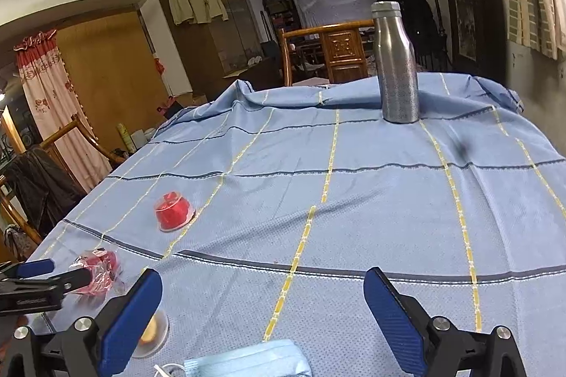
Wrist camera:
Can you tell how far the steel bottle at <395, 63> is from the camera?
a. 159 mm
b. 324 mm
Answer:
b.
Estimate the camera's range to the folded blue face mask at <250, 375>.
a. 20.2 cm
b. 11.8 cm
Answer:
b.
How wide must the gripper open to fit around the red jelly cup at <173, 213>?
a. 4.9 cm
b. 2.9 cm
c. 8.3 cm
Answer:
a.
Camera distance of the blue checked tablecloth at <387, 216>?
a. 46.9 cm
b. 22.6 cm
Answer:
b.
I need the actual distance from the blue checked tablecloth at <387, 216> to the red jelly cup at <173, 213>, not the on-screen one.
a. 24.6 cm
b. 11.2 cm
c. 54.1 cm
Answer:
a.
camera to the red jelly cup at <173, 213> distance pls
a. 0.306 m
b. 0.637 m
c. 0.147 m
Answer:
a.
